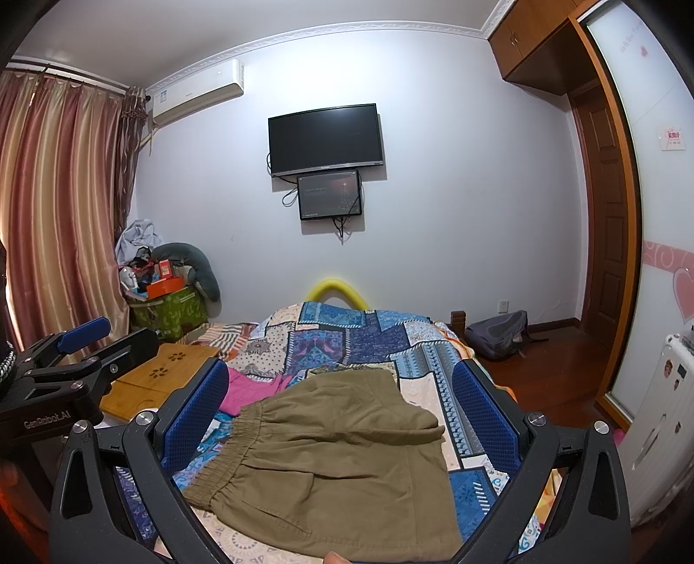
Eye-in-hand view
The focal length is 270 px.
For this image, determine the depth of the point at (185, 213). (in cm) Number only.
181.1
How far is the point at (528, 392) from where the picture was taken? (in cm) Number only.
115.2
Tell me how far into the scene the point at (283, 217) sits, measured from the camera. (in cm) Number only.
175.8
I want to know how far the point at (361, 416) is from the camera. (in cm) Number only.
46.7
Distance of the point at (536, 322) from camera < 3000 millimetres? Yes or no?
Yes
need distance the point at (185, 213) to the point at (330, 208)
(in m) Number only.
1.170
